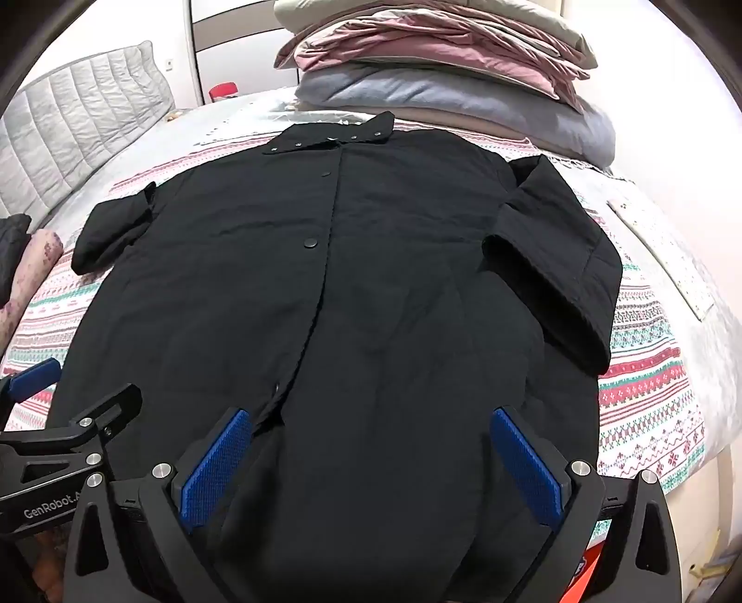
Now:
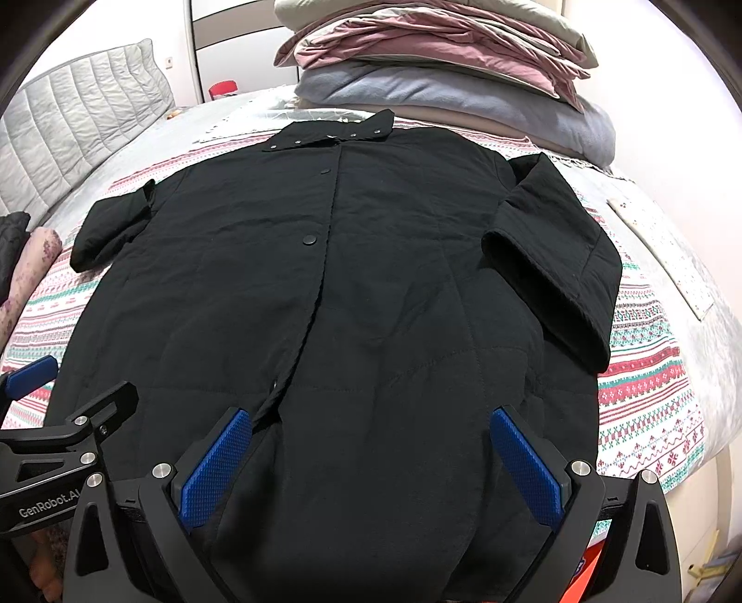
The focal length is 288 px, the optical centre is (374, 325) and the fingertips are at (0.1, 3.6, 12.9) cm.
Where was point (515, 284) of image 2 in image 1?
[515, 286]
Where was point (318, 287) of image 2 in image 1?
[319, 290]
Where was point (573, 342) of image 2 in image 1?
[574, 344]
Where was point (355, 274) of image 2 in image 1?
[356, 277]
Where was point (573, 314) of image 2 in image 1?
[574, 316]
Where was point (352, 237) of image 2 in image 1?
[353, 240]
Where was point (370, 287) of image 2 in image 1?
[371, 290]
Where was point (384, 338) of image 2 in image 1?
[385, 341]
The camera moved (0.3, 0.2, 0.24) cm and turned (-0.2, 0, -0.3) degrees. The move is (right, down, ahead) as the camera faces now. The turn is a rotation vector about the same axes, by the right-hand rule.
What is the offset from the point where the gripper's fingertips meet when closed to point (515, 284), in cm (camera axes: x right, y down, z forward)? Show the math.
Same point in image 1: (515, 286)
Lens distortion: small
With the camera's turn undone = (515, 286) rotated by (0.2, 0, 0.3) degrees = (515, 286)
Disparity in y = 286 - 284 = 2 px, too small to triangulate
Estimated depth ≈ 21.9 cm
Right of the camera ≈ 11.8 cm
Down from the camera ≈ -3.5 cm
Offset = (right, down, depth) - fingertips = (11.8, -3.5, 21.9) - (0.1, 3.6, 12.9) = (11.7, -7.1, 9.0) cm
If I closed now, would that point be between the fingertips? no
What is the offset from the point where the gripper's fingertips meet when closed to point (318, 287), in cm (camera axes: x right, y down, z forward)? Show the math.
Same point in image 1: (319, 290)
Lens distortion: small
With the camera's turn undone = (319, 290) rotated by (0.2, 0, 0.3) degrees = (319, 289)
Disparity in y = 289 - 287 = 2 px, too small to triangulate
Estimated depth ≈ 23.3 cm
Right of the camera = (x - centre x) × depth / focal length = (318 - 374) × 23.3 / 288 = -4.5 cm
Down from the camera = (y - centre y) × depth / focal length = (287 - 325) × 23.3 / 288 = -3.1 cm
Offset = (right, down, depth) - fingertips = (-4.5, -3.1, 23.3) - (0.1, 3.6, 12.9) = (-4.6, -6.7, 10.4) cm
If I closed now, would that point be between the fingertips? no
